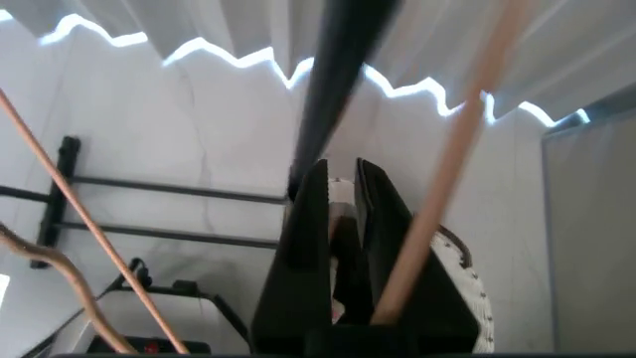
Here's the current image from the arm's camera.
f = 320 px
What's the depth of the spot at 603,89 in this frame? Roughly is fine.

100 centimetres

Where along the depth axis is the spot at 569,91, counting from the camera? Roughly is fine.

105 centimetres

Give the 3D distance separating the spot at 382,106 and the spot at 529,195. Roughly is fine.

62 centimetres

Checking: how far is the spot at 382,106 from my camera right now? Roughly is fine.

116 centimetres

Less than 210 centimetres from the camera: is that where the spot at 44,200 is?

yes

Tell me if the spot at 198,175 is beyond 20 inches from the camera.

yes

